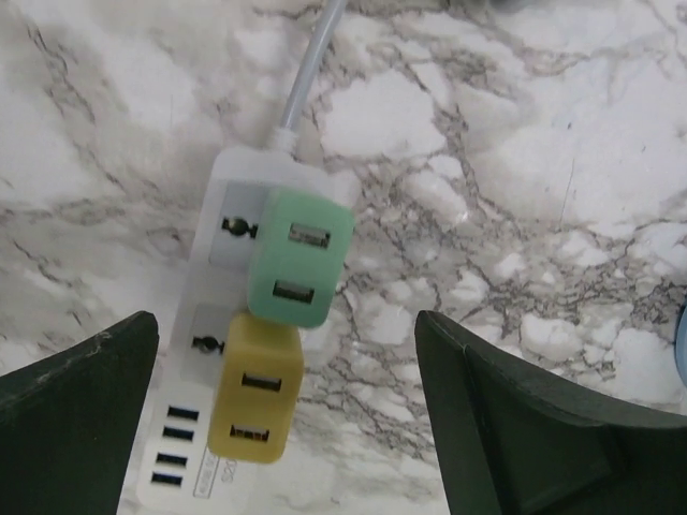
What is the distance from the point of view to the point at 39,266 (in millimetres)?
194

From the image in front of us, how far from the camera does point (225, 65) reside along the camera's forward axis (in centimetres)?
19.7

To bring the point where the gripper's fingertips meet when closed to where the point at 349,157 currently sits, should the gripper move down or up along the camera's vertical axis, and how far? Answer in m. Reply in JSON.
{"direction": "up", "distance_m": 0.067}

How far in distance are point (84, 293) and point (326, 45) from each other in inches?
6.06

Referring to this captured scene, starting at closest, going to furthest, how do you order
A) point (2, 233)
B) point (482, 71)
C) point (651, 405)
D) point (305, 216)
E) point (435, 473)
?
point (305, 216), point (2, 233), point (482, 71), point (435, 473), point (651, 405)

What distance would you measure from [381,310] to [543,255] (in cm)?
8.9

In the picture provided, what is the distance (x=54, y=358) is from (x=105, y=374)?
0.013m

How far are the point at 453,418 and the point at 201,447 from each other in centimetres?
13.6

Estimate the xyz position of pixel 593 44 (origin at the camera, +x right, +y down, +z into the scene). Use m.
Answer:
(0.120, -0.103, 0.232)

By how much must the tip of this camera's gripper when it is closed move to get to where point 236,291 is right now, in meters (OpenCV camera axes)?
(-0.026, -0.007, 0.039)

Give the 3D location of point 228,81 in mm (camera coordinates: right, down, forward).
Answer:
(-50, -76, 198)

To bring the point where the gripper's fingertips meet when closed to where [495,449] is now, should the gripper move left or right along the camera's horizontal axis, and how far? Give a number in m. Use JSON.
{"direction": "right", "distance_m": 0.047}

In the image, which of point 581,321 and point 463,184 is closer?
point 463,184

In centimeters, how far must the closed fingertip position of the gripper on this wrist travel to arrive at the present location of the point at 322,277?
1.9

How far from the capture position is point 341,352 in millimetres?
231

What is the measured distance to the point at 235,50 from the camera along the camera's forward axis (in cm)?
19.7

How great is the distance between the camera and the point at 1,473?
67 millimetres

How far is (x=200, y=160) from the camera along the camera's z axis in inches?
7.91

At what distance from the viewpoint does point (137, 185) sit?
19.7 cm

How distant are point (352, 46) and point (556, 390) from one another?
0.172m

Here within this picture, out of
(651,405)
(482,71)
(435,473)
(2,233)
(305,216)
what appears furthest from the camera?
(651,405)

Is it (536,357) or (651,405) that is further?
(651,405)

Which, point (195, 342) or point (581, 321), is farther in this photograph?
point (581, 321)

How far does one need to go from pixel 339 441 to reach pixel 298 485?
32mm

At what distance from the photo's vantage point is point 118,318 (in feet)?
0.672

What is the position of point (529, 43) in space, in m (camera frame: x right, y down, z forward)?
(0.087, -0.101, 0.225)

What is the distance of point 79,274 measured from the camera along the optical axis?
0.198 m
